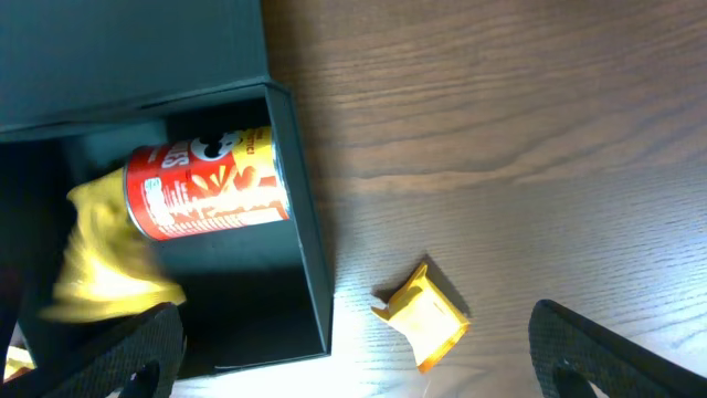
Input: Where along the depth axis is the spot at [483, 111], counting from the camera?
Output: approximately 28.6 centimetres
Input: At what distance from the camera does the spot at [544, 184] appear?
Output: approximately 30.1 centimetres
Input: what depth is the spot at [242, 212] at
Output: approximately 23.2 centimetres
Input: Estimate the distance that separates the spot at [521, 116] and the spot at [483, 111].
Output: approximately 3.2 centimetres
